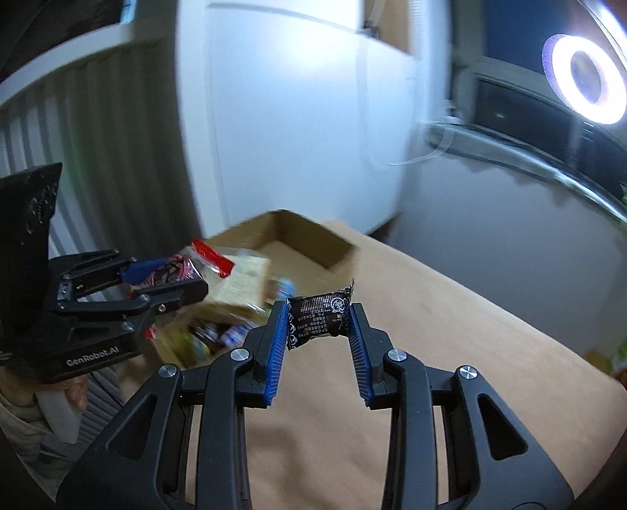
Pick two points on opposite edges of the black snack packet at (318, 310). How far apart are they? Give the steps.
Actual size ≈ 2.1 cm
Endpoints: (315, 296), (324, 336)
Size in pixels = √((324 − 315)² + (336 − 296)²) = 41 px
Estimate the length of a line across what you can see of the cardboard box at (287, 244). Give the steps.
Actual size ≈ 9.3 cm
Endpoints: (273, 272), (302, 216)
Size in pixels = √((302 − 273)² + (272 − 216)²) = 63 px
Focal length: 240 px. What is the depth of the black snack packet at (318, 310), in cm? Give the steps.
Distance from the camera = focal length × actual size / size in pixels = 240 × 2.1 / 41 = 12.3 cm
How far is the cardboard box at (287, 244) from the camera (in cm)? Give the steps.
Distance from the camera = focal length × actual size / size in pixels = 240 × 9.3 / 63 = 35.4 cm
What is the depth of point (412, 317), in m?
0.28
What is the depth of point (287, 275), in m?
0.34
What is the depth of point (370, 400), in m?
0.07
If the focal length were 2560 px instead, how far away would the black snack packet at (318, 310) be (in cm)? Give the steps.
Distance from the camera = focal length × actual size / size in pixels = 2560 × 2.1 / 41 = 131.1 cm
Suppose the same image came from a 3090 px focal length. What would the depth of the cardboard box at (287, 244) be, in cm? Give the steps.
Distance from the camera = focal length × actual size / size in pixels = 3090 × 9.3 / 63 = 456.1 cm
